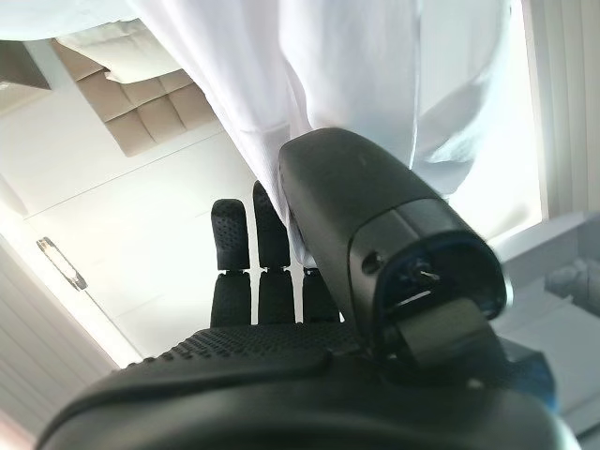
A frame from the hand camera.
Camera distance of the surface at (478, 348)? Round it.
5 cm.

